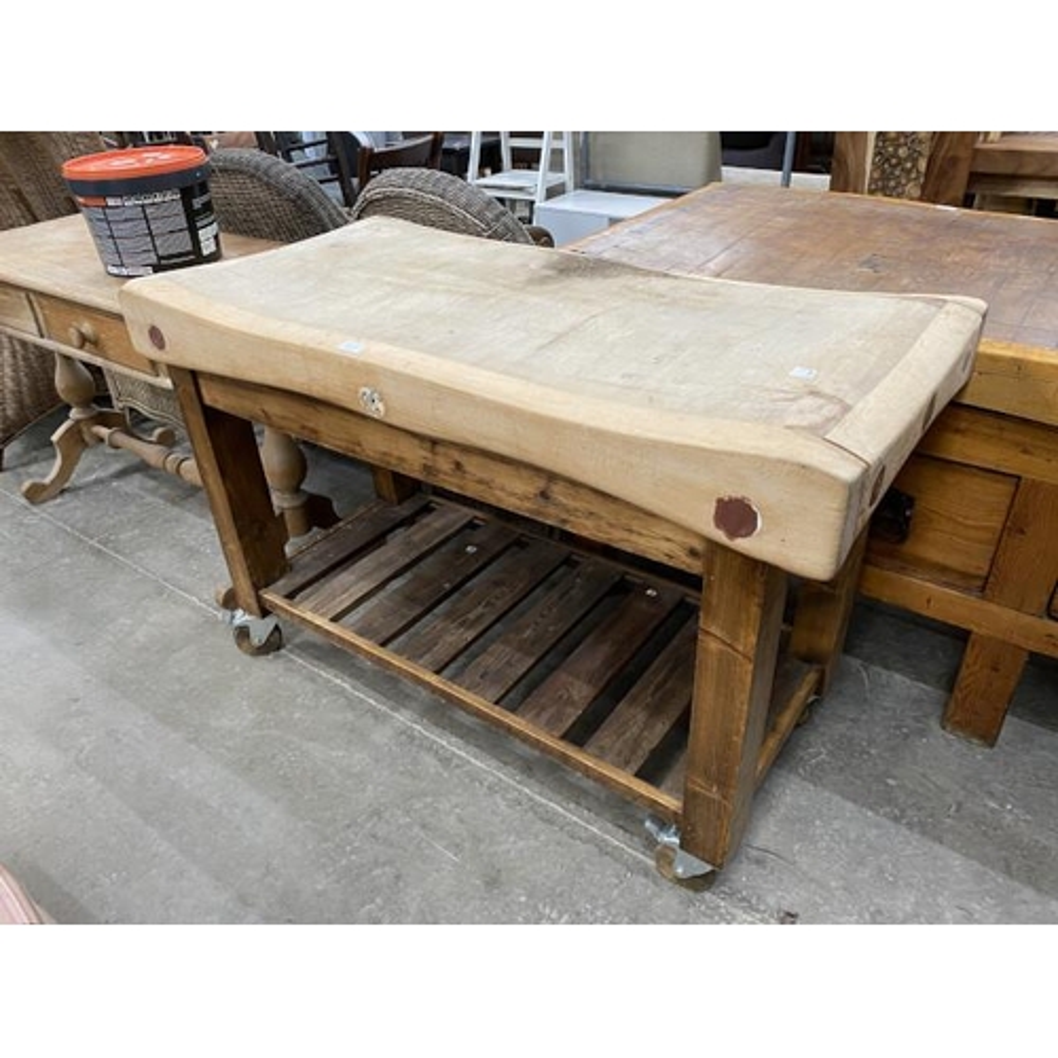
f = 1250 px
**Question:** Before I pick it up, is the paint tin located at (x=147, y=208) wider than 0.7 feet?
[A] Yes
[B] No
**Answer:** A

**Question:** Which one is less deep in the scene, the wooden table top located at (x=591, y=373) or the orange tin lid located at (x=134, y=161)?
[A] the orange tin lid
[B] the wooden table top
**Answer:** B

**Question:** What's the span of the orange tin lid located at (x=134, y=161) along its longest direction?
[A] 0.9 feet
[B] 3.1 feet
[C] 1.7 feet
**Answer:** A

**Question:** If I'm looking through this camera, how far away is the paint tin located at (x=147, y=208)?
[A] 3.8 feet
[B] 8.0 feet
**Answer:** B

